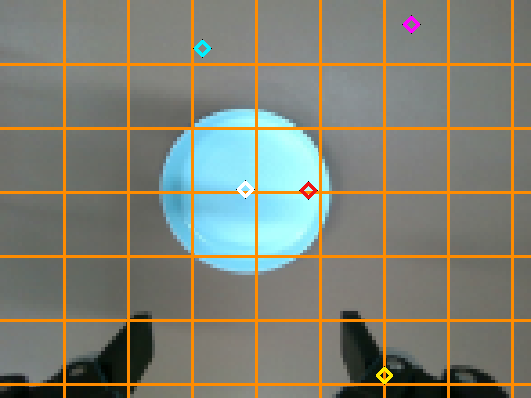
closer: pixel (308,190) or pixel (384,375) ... Pixel (384,375).
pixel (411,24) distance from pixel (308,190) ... 199 mm.
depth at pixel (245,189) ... 370 mm.
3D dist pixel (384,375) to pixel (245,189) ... 286 mm.
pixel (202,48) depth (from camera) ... 331 mm.
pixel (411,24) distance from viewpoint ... 320 mm.
